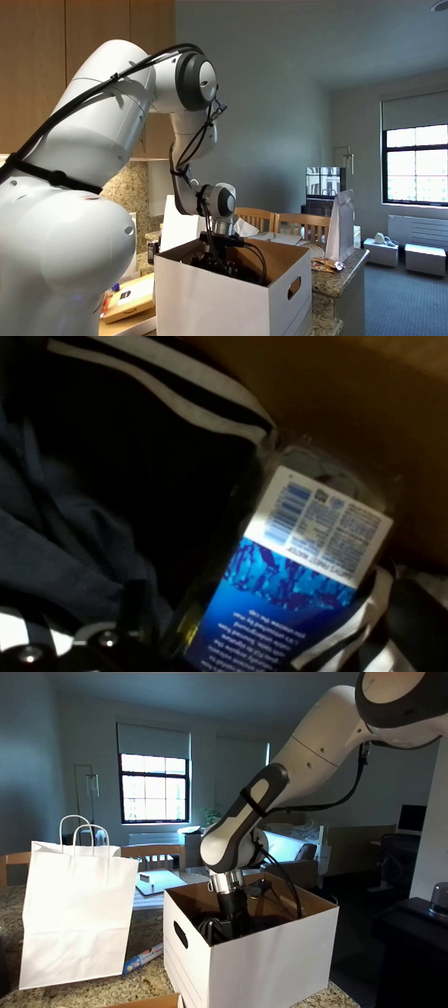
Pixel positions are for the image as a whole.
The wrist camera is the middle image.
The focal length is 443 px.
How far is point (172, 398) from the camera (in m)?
0.20
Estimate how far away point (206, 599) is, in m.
0.18
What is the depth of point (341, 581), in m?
0.17
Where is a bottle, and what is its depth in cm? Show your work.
Location: (289, 589)
Edges: (239, 539), (347, 605)
Size in pixels = √((347 − 239)² + (605 − 539)²) = 127 px
Physical size ≈ 5.0 cm
Depth = focal length × physical size / size in pixels = 443 × 5.0 / 127 = 17.4 cm
